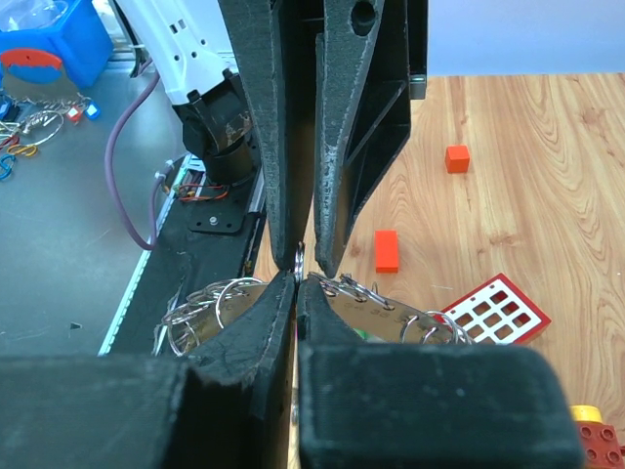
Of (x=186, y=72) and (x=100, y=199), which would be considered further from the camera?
(x=100, y=199)

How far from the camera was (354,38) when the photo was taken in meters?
0.12

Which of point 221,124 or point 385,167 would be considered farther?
point 221,124

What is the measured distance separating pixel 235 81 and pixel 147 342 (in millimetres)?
300

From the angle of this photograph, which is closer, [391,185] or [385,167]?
[385,167]

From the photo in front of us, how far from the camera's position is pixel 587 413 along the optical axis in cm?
34.2

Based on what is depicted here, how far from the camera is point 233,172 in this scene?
0.54 meters

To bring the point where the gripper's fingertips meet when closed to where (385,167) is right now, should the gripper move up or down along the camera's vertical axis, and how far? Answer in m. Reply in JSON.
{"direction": "up", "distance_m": 0.044}

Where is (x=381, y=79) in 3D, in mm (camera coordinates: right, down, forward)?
(26, -58, 157)

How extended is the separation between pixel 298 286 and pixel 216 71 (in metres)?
0.39

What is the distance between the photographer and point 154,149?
0.63 m

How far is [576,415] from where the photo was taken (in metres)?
0.34

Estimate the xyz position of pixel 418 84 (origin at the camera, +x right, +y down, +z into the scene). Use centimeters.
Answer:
(4.4, -6.2, 17.1)

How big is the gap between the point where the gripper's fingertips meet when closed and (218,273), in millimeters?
360

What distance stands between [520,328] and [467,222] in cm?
15.5

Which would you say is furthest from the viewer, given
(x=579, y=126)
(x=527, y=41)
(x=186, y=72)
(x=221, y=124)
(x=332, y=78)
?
(x=527, y=41)

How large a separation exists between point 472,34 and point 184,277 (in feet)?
1.92

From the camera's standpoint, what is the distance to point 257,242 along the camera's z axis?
1.699 feet

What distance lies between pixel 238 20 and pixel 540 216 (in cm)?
46.9

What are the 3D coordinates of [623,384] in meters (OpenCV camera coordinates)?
(0.283, 0.136, 0.376)

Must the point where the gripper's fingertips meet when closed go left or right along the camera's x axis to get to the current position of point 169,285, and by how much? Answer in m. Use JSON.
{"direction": "left", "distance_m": 0.161}

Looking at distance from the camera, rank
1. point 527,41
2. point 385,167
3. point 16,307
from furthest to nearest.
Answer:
point 527,41
point 16,307
point 385,167

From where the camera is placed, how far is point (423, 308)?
441 mm

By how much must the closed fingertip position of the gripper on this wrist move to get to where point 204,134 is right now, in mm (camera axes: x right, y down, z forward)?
(-115, -129, 318)

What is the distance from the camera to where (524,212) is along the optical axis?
19.61 inches

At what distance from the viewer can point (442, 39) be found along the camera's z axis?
0.69 meters

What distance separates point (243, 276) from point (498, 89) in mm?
481
